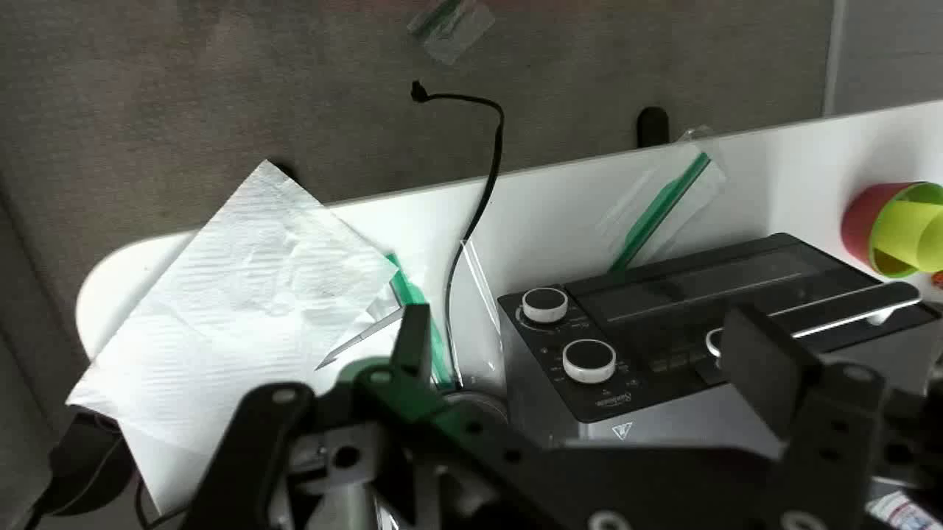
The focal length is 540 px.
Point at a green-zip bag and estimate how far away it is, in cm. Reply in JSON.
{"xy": [659, 213], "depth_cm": 59.6}
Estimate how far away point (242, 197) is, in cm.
46.5
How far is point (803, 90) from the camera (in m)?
1.568
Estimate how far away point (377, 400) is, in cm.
10.9
